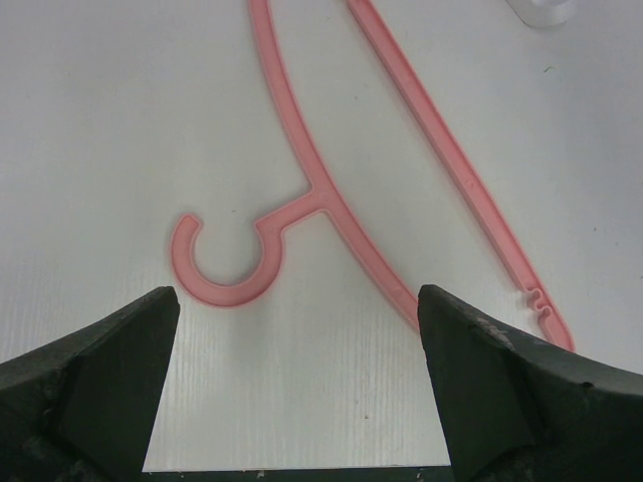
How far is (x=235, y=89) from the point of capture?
323 millimetres

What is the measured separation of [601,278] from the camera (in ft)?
1.129

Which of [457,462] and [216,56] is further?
[216,56]

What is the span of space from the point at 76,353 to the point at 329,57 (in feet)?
1.010

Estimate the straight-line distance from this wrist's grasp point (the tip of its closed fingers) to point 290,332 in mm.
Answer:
159

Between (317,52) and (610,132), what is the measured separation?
0.250m

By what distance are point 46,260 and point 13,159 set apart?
7.6 centimetres

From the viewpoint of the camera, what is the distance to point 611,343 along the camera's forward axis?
0.337m

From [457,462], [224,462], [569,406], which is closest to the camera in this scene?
[569,406]

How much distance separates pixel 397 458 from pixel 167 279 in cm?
20.1

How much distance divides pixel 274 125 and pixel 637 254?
303mm

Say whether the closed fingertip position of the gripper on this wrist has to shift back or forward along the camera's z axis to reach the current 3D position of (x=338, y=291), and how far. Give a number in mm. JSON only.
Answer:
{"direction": "forward", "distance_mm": 162}

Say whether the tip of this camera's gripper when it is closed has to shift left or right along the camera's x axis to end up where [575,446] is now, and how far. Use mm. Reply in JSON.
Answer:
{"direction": "right", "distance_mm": 47}

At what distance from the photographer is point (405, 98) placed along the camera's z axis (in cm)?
34.0

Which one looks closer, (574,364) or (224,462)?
(574,364)

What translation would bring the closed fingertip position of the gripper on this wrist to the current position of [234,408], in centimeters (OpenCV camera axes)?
(-5.0, 9.3, 13.9)

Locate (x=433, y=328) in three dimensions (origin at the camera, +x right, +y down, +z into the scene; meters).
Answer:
(0.034, 0.027, 0.135)

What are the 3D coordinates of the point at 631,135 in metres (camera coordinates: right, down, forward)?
(0.257, -0.088, 0.369)

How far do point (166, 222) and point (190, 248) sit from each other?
0.083 ft

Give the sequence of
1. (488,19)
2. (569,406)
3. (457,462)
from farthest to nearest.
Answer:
(488,19) > (457,462) > (569,406)

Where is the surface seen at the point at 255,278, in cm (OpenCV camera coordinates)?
(-4.6, 2.6, 30.2)

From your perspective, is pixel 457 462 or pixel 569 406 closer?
pixel 569 406

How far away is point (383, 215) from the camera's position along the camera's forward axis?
0.325 metres

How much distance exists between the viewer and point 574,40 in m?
0.376

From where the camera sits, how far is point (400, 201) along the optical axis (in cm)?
32.8

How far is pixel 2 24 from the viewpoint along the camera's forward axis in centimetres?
30.4

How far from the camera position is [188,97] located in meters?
0.317
